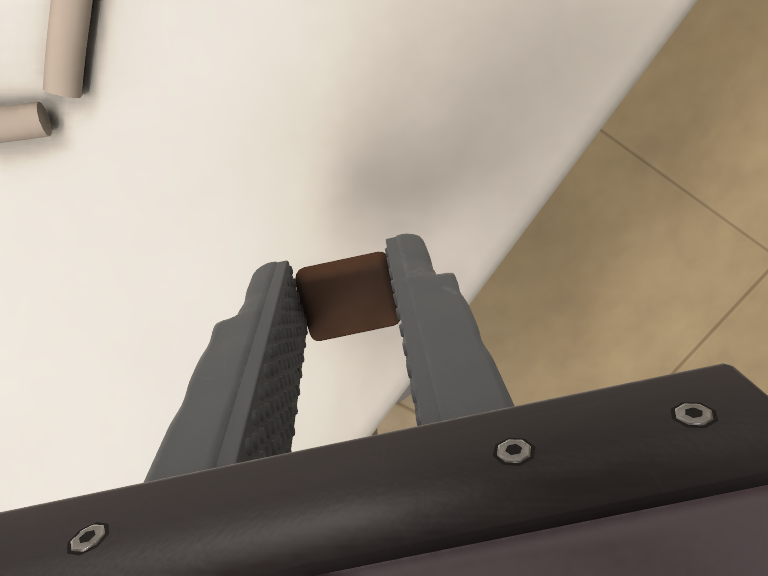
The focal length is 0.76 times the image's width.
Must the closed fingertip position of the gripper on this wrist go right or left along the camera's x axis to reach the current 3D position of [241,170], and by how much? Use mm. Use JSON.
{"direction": "left", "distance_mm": 42}

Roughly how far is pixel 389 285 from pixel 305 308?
2.7 cm

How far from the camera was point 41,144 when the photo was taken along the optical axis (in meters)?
0.218

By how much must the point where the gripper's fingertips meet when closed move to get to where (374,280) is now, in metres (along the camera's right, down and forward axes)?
(0.009, -0.001, -0.004)

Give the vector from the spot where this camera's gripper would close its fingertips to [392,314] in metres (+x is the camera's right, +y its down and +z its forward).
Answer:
(0.015, 0.010, 0.001)

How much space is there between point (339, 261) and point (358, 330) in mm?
23

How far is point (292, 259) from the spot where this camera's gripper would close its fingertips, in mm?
61

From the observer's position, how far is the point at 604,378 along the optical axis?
3.707 ft

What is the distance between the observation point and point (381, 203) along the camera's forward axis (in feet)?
0.764

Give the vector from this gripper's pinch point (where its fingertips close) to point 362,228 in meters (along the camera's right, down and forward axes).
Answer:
(0.004, -0.022, 0.051)

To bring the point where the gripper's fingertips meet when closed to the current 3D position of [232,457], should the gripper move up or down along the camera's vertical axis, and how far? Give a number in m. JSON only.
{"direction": "down", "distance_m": 0.029}

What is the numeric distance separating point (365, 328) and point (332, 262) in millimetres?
23

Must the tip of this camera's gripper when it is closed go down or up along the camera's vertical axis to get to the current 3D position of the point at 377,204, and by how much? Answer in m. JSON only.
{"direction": "up", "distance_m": 0.032}

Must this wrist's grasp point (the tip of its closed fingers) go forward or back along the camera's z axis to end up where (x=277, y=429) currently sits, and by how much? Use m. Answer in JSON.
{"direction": "back", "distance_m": 0.060}

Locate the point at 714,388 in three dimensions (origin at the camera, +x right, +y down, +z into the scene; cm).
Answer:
(3.9, 1.2, 7.0)

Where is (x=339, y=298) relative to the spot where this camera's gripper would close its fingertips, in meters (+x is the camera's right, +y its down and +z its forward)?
(-0.002, 0.005, -0.003)

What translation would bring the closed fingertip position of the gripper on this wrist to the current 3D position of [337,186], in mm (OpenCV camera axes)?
(-6, -38, 44)

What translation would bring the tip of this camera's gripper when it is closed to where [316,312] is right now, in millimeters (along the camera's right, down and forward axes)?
(-9, 9, -1)

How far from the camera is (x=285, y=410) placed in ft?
0.442

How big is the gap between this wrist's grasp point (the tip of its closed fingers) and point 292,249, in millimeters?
61
